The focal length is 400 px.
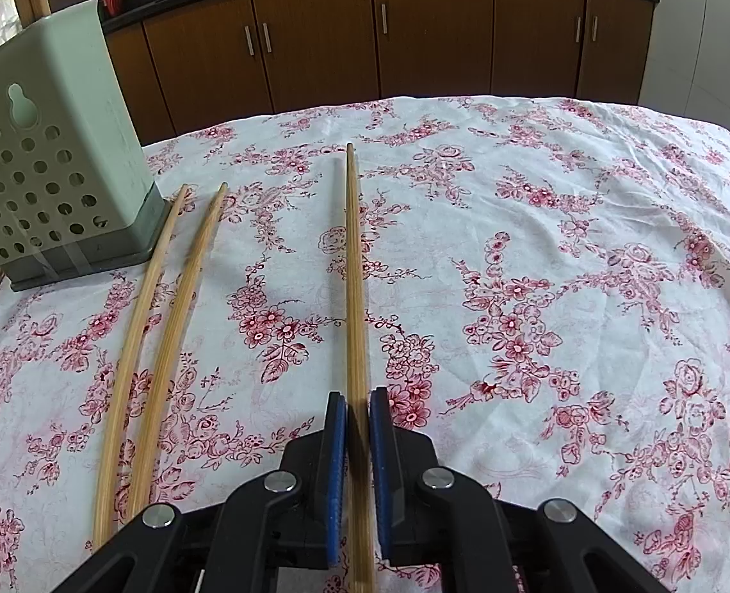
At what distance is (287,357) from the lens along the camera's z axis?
148 mm

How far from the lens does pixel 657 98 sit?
46.16 inches

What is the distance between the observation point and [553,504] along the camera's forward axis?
0.215 feet

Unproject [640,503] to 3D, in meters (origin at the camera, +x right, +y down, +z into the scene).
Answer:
(0.093, 0.069, 0.095)

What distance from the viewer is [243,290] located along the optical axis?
0.17m

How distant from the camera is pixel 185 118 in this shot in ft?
3.99

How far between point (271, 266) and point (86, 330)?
0.341 feet

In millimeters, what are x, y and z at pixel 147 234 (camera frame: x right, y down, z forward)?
(-122, -35, 197)

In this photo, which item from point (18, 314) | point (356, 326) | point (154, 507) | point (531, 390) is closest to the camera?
point (154, 507)

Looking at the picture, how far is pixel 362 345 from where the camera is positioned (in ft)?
0.48

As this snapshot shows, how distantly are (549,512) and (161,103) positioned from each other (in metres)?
1.52

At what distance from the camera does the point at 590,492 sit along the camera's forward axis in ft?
0.34

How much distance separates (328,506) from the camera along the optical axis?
0.07 meters

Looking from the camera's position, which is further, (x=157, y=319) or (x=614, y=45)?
(x=614, y=45)

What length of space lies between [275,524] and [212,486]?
59 millimetres

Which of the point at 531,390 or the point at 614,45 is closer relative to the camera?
the point at 531,390

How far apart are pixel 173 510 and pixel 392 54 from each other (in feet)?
4.60

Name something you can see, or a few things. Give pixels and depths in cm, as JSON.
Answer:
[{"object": "holder", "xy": [60, 145], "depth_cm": 13.5}]
